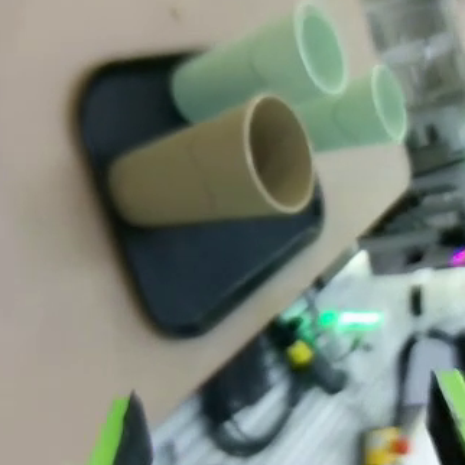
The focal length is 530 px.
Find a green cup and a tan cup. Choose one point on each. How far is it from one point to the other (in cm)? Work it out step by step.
Green cup: at (292, 58), depth ≈ 43.2 cm
Tan cup: at (240, 163), depth ≈ 34.6 cm
Gap across the image ≈ 10.4 cm
Depth gap = 43.2 - 34.6 = 8.6 cm
Total distance = √(gap across the image² + depth gap²) = √(10.4² + 8.6²) = 13.5 cm
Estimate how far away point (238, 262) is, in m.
0.56
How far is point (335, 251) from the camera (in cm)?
73.6
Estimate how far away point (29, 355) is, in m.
0.36
